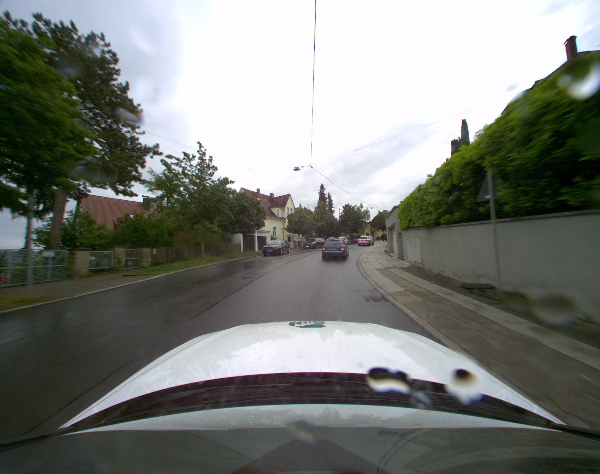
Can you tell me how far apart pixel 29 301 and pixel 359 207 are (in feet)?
211

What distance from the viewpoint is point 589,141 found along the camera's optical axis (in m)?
3.09

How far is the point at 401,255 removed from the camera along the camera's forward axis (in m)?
13.8

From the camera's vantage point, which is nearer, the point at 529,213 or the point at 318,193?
the point at 529,213

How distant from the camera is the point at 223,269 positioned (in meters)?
12.2

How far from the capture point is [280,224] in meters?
40.2

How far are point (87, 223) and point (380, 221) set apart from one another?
63625 mm

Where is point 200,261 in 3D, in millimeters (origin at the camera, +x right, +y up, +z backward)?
(-6793, -1686, -14642)

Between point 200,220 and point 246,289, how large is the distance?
34.5 ft

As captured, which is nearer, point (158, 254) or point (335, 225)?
point (158, 254)

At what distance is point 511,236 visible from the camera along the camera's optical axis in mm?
4775

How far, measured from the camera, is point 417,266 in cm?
984

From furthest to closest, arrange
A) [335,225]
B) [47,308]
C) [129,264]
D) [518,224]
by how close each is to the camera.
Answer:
[335,225] > [129,264] > [47,308] > [518,224]

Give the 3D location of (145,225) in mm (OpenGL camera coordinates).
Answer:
(-10680, 688, -15059)

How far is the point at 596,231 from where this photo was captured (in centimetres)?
332

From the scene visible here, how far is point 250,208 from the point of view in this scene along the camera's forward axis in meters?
19.6

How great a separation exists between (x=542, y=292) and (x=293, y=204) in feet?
131

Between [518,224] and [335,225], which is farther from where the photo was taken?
[335,225]

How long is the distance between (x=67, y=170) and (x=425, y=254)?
12.6 meters

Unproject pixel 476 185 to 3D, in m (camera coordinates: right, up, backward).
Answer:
(4.28, 1.23, -5.58)

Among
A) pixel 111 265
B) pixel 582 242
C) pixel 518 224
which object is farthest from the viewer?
pixel 111 265

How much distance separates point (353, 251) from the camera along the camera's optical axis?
23.2m

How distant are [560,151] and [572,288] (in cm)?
219
